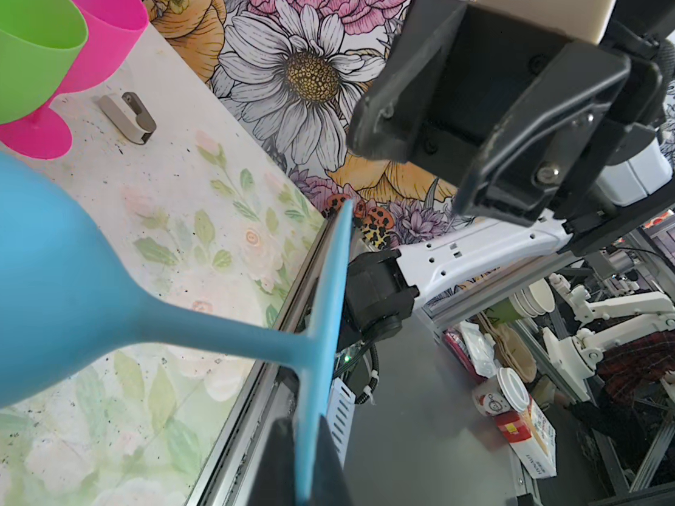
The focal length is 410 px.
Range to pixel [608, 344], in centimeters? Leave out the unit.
128.4
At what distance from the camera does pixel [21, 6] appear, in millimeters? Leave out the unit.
267
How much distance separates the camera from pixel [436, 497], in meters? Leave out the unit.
0.596
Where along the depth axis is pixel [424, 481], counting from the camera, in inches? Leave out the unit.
23.4
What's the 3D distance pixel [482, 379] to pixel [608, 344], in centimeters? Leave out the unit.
64.0
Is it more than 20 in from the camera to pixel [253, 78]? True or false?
true
